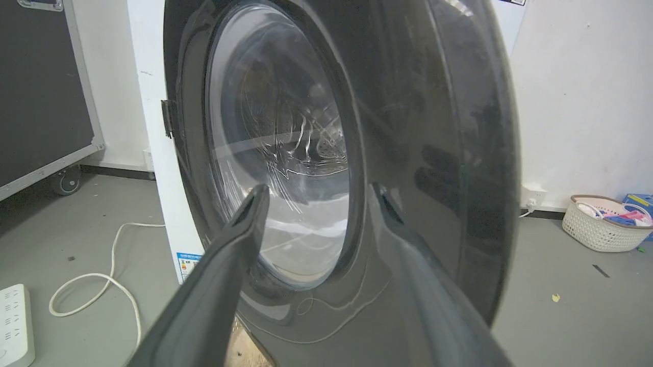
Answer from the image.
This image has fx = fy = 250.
I want to know how far the surface at (75, 156) is from the camera. No need to be exact. It's roughly 91 centimeters from the lens.
I want to know how far the surface at (66, 83) is from the camera. No need to be exact. It's roughly 85 centimeters from the lens.
I want to know how far the surface at (83, 82) is from the camera. No need to be exact. It's roughly 91 centimeters from the lens.
I want to know how far the surface at (568, 325) is from the camera. No need to be exact. It's roughly 64 centimeters from the lens.
I want to know how far the surface at (560, 205) is from the camera. No need to be exact. It's roughly 110 centimeters from the lens.
I want to know how far the surface at (511, 331) is from the camera. No need to be exact. It's roughly 62 centimeters from the lens.
depth of the surface at (45, 278)
No need to be exact. Its depth is about 62 centimeters.
Quick check: how far is the surface at (75, 156) from the surface at (568, 325)? No need to be exact. Close to 172 centimeters.
